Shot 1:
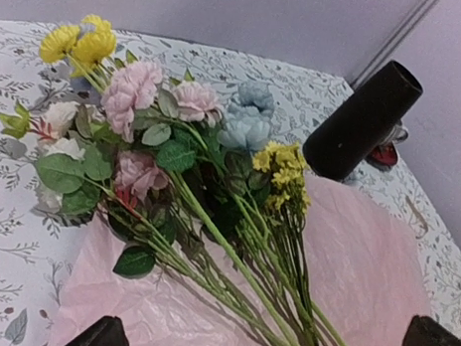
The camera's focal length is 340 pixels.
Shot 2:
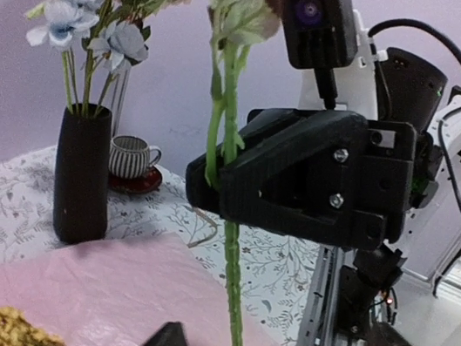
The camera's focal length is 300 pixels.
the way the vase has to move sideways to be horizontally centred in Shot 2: right.
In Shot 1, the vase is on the right.
